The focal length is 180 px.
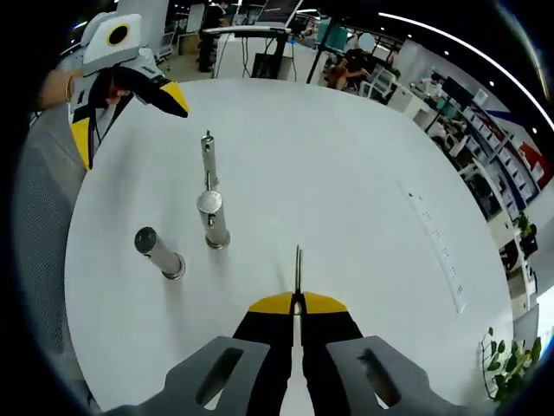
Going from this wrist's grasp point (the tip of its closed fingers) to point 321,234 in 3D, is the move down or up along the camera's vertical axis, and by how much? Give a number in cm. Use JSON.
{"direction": "up", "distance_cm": 3.5}

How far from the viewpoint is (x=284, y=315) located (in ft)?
0.26

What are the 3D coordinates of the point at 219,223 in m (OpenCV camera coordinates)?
(-0.053, 0.009, 0.133)

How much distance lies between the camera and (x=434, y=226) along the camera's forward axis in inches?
11.05

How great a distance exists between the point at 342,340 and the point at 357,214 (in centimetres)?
20.2

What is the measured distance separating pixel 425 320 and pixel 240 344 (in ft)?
0.87

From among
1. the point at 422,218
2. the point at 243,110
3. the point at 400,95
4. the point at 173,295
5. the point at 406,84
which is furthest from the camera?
the point at 406,84

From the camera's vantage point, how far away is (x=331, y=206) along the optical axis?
23.4cm

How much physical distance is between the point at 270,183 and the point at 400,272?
0.21 meters

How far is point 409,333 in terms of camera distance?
0.519 feet

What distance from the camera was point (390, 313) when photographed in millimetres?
171

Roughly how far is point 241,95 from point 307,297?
42.4 cm

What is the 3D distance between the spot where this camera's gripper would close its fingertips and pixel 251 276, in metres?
0.06

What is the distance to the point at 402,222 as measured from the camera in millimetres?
257

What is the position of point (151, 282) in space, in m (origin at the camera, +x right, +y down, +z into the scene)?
(-0.132, 0.069, 0.129)

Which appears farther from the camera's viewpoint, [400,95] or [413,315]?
[400,95]

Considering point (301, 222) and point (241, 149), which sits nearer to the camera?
point (301, 222)

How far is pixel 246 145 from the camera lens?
25.9cm

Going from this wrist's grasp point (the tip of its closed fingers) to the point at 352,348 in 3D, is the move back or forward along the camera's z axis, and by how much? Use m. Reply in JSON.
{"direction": "back", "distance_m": 0.078}

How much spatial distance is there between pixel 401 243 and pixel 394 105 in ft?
11.69

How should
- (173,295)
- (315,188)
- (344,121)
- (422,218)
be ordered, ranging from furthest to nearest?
(344,121) > (422,218) > (315,188) > (173,295)

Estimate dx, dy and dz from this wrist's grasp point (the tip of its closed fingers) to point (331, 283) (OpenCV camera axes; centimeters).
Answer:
(4.0, 1.4, 5.2)

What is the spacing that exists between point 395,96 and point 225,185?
12.147 ft

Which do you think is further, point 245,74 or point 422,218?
point 245,74

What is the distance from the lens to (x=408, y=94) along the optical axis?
222.2 cm

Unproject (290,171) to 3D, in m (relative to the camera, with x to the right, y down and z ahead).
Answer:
(0.002, -0.055, 0.250)

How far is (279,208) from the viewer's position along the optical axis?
21.3cm
